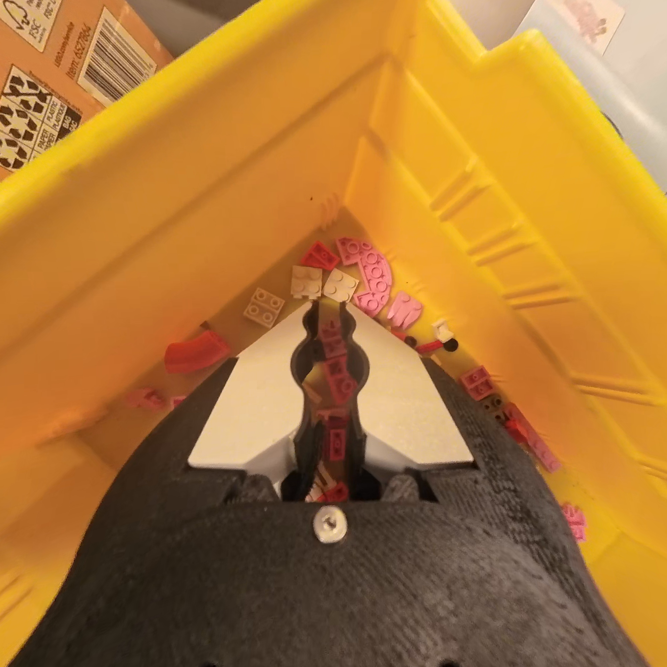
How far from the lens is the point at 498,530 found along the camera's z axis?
53 millimetres

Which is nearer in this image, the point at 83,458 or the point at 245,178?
the point at 245,178

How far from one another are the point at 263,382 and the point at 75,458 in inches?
4.61

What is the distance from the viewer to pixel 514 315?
116 mm

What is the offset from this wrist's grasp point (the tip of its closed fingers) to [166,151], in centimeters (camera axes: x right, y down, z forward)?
(-3.6, -2.4, -9.2)

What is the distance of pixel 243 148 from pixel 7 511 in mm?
148

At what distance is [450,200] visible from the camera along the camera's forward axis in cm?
10.2

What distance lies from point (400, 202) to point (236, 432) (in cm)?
11.0

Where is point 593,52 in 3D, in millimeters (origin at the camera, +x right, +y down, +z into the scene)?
(134, -144, 144)

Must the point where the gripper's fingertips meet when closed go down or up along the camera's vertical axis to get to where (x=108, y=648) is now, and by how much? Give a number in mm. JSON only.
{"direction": "down", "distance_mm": 57}

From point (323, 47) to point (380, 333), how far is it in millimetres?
83

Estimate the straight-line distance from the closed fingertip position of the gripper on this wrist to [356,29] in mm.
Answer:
103

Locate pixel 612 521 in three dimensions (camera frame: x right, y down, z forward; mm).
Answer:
(171, 115, 171)

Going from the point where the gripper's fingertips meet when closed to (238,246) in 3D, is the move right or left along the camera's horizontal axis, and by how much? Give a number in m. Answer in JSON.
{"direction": "left", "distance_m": 0.038}

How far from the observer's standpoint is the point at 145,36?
0.408 ft

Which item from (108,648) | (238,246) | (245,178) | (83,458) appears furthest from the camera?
(83,458)

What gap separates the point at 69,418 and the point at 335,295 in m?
0.133

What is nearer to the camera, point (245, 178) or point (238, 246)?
point (245, 178)

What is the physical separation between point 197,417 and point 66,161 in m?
0.060

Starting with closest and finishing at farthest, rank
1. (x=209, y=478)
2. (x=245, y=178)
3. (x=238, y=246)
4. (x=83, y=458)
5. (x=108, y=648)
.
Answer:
(x=108, y=648), (x=209, y=478), (x=245, y=178), (x=238, y=246), (x=83, y=458)

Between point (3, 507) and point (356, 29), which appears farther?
point (3, 507)

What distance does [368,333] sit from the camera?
10.9 cm

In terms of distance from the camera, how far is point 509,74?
6.5 cm

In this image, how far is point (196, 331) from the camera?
146 mm

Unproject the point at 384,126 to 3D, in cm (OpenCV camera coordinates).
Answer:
(1.8, -7.5, 10.1)

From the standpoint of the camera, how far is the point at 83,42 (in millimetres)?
107

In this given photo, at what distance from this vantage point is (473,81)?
2.82 inches
